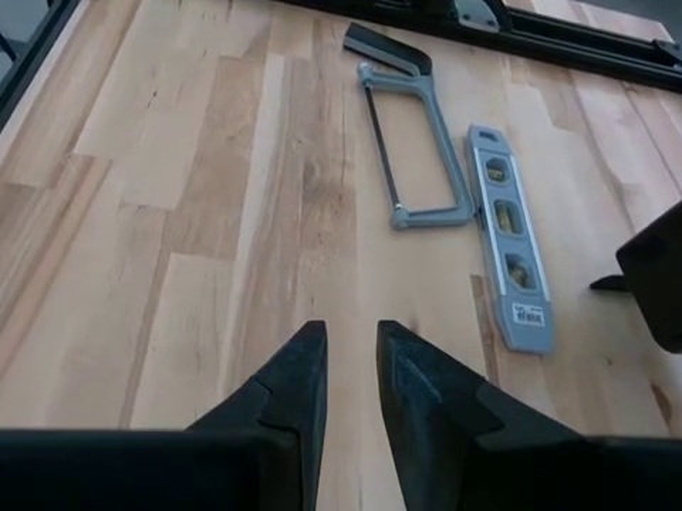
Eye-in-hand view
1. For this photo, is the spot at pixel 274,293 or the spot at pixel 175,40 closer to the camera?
In this photo, of the spot at pixel 274,293 and the spot at pixel 175,40, the one closer to the camera is the spot at pixel 274,293.
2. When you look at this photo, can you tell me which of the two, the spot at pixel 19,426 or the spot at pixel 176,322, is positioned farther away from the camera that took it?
Between the spot at pixel 176,322 and the spot at pixel 19,426, the one that lies farther from the camera is the spot at pixel 176,322.
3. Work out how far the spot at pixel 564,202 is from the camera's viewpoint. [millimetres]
Seen from the camera, the spot at pixel 564,202 lies at a depth of 440 mm.
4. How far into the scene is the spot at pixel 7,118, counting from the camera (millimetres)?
The camera is separated from the spot at pixel 7,118 by 329 mm.
